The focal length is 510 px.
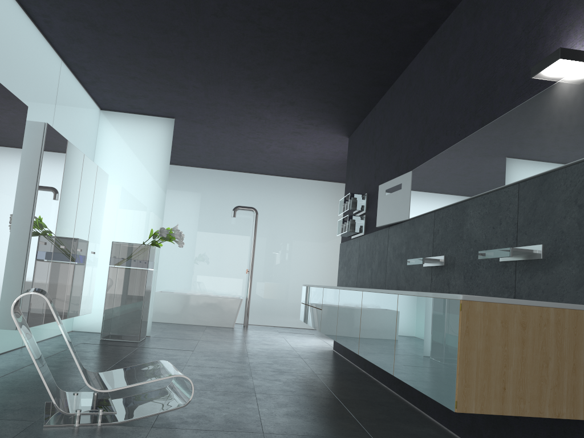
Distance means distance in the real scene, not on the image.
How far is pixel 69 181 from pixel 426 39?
15.0ft

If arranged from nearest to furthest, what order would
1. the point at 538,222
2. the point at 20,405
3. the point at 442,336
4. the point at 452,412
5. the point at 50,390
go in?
the point at 442,336, the point at 538,222, the point at 50,390, the point at 20,405, the point at 452,412

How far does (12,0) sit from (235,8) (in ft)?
7.65

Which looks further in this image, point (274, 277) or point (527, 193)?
point (274, 277)

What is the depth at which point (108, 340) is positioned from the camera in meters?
7.58

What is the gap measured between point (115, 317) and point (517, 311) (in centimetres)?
648

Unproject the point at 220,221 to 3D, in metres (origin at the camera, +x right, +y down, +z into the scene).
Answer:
(-1.78, -0.21, 12.60)

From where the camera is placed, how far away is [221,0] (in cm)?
500

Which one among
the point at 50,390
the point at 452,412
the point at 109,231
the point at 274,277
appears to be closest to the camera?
the point at 50,390

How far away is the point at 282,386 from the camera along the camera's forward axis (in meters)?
5.29

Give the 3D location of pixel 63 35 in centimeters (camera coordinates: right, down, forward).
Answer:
(-274, -233, 605)

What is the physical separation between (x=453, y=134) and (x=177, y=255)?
9.05m

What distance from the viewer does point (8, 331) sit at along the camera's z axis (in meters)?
5.92

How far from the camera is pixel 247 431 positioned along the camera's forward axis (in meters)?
3.60

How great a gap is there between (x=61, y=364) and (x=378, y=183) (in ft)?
14.6

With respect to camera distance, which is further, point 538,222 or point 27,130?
point 27,130

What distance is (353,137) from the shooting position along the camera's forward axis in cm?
876

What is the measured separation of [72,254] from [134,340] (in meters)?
1.74

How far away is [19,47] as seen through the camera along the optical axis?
18.0 feet

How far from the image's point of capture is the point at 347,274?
26.9 feet

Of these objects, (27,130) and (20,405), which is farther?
(27,130)

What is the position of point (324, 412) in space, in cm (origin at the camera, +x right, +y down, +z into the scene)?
(28, 156, 433)

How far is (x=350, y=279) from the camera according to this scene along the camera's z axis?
7.91 meters
